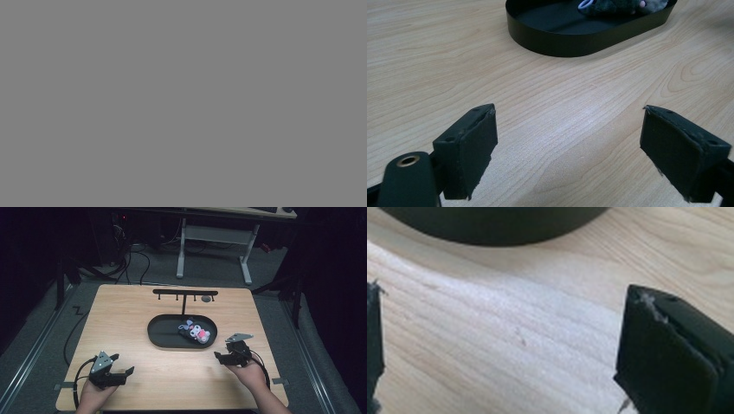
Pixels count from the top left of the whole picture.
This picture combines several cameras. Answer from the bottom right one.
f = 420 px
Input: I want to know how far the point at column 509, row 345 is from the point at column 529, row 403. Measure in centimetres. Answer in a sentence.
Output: The distance separating the point at column 509, row 345 and the point at column 529, row 403 is roughly 2.3 centimetres.
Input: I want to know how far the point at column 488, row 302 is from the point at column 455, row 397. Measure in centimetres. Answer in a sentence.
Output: The distance separating the point at column 488, row 302 and the point at column 455, row 397 is roughly 4.0 centimetres.
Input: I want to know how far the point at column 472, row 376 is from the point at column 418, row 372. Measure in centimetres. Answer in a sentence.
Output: The distance separating the point at column 472, row 376 and the point at column 418, row 372 is roughly 2.0 centimetres.
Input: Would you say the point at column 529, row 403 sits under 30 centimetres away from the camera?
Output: yes
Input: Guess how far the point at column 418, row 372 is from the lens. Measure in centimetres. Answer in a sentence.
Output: The point at column 418, row 372 appears at a camera distance of 15.2 centimetres.
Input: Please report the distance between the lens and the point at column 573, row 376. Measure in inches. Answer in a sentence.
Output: The estimated depth of the point at column 573, row 376 from the camera is 6.5 inches.
